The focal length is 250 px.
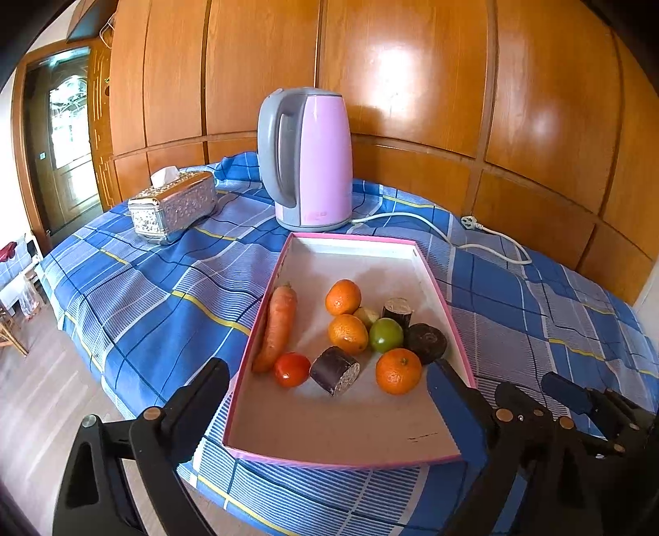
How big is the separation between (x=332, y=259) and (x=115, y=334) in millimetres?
307

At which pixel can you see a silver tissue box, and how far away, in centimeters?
(173, 212), 38.1 centimeters

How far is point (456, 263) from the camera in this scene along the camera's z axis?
35.7 cm

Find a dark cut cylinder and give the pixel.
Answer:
(336, 370)

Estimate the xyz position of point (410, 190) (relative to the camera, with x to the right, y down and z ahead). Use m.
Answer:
(0.188, -0.218, 0.523)

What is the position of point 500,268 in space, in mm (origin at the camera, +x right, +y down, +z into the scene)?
(298, -33, 361)

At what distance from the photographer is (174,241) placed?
1.326 feet

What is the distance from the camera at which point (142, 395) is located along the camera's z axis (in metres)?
0.178

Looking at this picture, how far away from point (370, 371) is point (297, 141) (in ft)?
1.037

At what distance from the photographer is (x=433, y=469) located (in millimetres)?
142

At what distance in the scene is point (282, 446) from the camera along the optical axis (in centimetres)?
15.6

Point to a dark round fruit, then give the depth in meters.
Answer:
(426, 342), 0.213 meters

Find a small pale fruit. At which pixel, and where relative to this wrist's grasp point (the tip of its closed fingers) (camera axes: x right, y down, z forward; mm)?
(367, 316), offset (38, -7, 106)

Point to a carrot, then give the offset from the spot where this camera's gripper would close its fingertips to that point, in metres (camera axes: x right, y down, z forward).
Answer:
(278, 326), offset (-0.043, 0.000, 0.093)

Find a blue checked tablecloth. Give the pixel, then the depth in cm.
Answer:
(144,297), 27.9 cm

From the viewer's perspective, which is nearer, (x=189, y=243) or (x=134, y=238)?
(x=189, y=243)

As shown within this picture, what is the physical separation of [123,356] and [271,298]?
0.184 metres

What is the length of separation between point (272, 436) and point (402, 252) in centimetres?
29.2

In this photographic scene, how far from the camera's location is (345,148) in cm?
36.1

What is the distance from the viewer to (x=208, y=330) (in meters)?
0.239

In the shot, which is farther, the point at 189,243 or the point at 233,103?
the point at 233,103

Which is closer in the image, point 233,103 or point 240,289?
point 240,289

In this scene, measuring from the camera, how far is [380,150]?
0.494 metres
